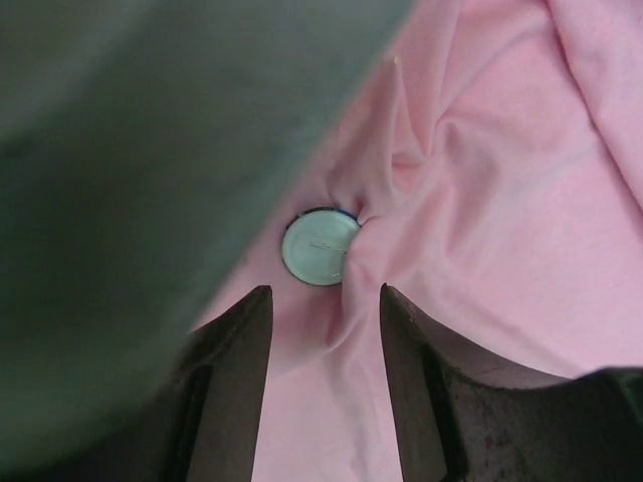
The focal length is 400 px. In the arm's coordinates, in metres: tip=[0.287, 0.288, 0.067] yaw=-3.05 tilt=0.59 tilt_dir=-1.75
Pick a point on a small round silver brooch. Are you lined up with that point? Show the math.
Small round silver brooch: pixel (318, 247)
Where the gripper would land: (309, 253)
Error right in the picture ≈ 0.004 m
Error up in the picture ≈ 0.003 m
Picture right, in the arm's axes = (cos(yaw), sin(yaw)) = (cos(-3.05), sin(-3.05)) = (-0.996, -0.091)
Picture up, in the arm's axes = (-sin(yaw), cos(yaw)) = (0.091, -0.996)
Move = error right × picture right + error up × picture up = 0.004 × (-0.996, -0.091) + 0.003 × (0.091, -0.996) = (-0.004, -0.003) m
New position = tip + move = (0.287, 0.288) + (-0.004, -0.003) = (0.283, 0.285) m
Distance to move = √((-0.004)² + (-0.003)²) = 0.005 m
Lined up (within 0.02 m)? 0.005 < 0.02, so yes
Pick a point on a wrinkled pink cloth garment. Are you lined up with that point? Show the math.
Wrinkled pink cloth garment: pixel (502, 252)
Where the gripper would land: (309, 253)
Error right in the picture ≈ 0.105 m
Error up in the picture ≈ -0.006 m
Picture right, in the arm's axes = (cos(yaw), sin(yaw)) = (cos(-3.05), sin(-3.05)) = (-0.996, -0.091)
Picture up, in the arm's axes = (-sin(yaw), cos(yaw)) = (0.091, -0.996)
Move = error right × picture right + error up × picture up = 0.105 × (-0.996, -0.091) + (-0.006) × (0.091, -0.996) = (-0.105, -0.004) m
New position = tip + move = (0.287, 0.288) + (-0.105, -0.004) = (0.182, 0.284) m
Distance to move = √((-0.105)² + (-0.004)²) = 0.105 m
Lined up (within 0.02 m)? 0.105 ≥ 0.02, so no
